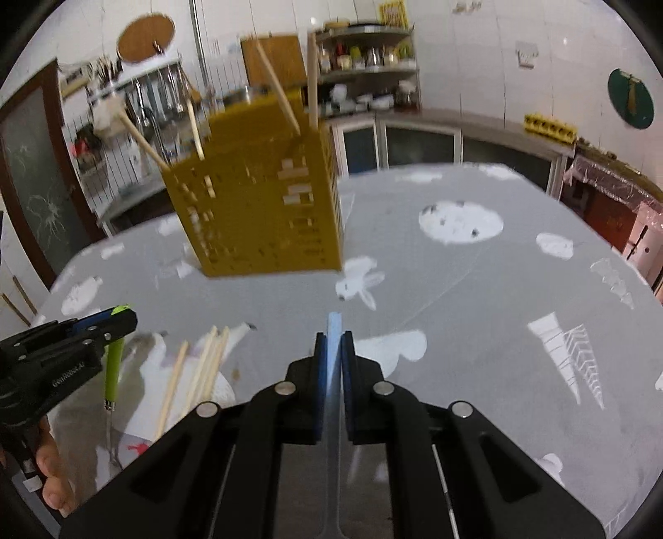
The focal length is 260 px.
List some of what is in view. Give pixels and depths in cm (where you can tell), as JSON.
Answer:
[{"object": "light blue utensil handle", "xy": [332, 373]}, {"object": "grey patterned cloth", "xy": [477, 298], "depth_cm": 18.9}]

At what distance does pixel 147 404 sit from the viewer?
5.76 inches

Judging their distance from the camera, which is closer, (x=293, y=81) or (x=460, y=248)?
(x=460, y=248)

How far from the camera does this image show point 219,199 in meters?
0.203

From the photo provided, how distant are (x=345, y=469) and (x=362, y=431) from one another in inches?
3.26

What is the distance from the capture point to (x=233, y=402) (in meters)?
0.151

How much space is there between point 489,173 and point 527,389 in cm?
40.3

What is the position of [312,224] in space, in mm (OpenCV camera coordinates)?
(-17, -41, 216)

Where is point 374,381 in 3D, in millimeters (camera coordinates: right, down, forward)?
(14, 37, 80)

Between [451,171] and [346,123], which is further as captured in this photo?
[346,123]

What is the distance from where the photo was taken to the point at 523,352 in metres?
0.141

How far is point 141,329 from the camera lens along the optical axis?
21.3cm

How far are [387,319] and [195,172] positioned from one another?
7.94 inches

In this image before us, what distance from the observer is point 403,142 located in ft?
4.276

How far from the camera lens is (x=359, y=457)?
0.116 m

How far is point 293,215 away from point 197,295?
0.135 metres

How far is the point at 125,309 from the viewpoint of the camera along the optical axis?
151mm
